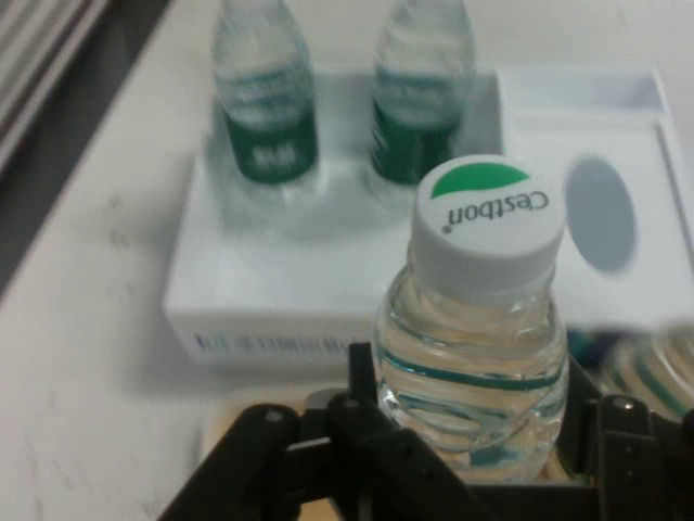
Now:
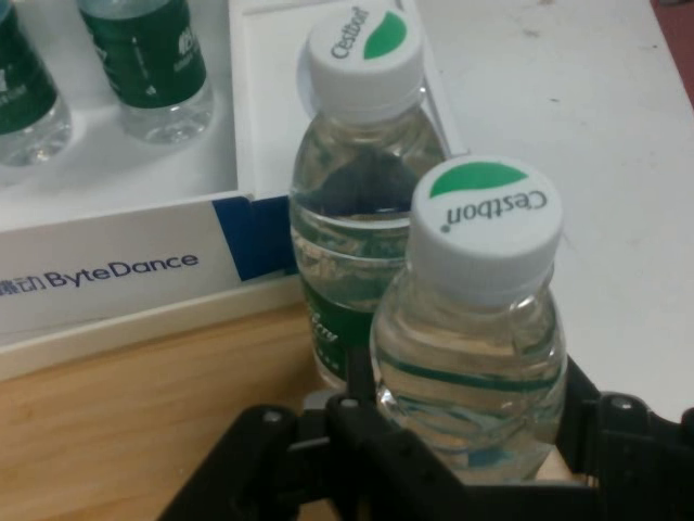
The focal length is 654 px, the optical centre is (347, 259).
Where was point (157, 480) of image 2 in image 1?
out of view
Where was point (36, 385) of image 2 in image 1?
hidden
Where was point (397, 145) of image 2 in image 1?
out of view
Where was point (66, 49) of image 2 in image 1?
[324, 108]
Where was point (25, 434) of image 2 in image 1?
hidden
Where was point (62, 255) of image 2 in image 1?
[350, 335]
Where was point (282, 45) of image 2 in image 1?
[547, 161]
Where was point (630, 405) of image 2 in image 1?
on the gripper
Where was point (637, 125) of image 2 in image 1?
out of view
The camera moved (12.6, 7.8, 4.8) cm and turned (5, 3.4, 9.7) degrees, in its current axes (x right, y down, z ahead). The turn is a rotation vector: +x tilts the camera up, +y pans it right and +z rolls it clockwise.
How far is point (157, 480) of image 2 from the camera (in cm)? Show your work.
In image 1: out of view, so can't triangulate
Estimated depth ~ 30.3 cm
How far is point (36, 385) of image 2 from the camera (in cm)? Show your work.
In image 1: hidden, so can't triangulate
Estimated depth ~ 33.6 cm
